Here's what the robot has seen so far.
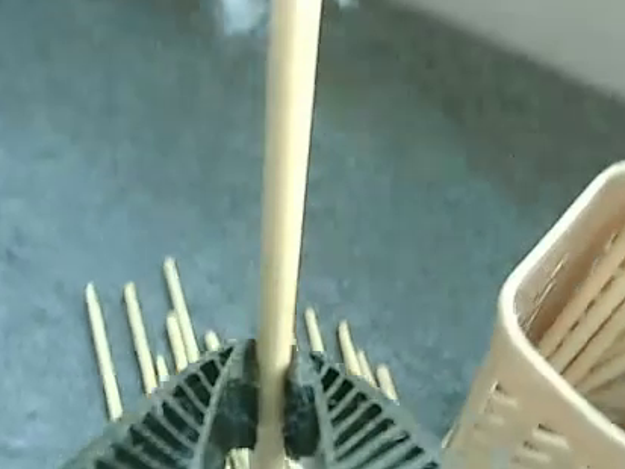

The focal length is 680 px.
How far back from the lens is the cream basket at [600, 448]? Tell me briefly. 7 in, roughly.
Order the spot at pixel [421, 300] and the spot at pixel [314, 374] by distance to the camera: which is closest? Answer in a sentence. The closer one is the spot at pixel [314, 374].
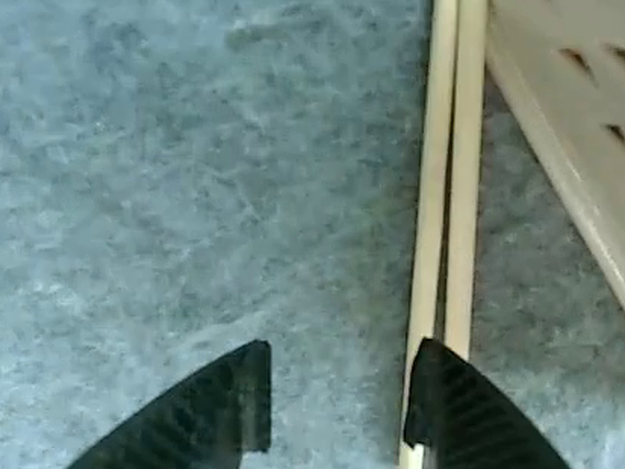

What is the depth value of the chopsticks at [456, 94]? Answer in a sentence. The depth is 6 in.
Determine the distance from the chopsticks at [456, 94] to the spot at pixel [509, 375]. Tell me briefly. Straight line: 3 in.
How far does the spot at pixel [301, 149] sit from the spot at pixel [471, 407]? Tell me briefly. Around 3 in, point to point.
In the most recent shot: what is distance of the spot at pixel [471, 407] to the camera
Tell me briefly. Estimated at 4 in.
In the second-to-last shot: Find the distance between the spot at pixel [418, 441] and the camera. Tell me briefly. Roughly 4 in.
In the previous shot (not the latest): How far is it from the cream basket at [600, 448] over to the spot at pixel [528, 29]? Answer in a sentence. They're about 13 in apart.
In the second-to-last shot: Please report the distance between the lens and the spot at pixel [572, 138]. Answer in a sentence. The depth is 16 in.
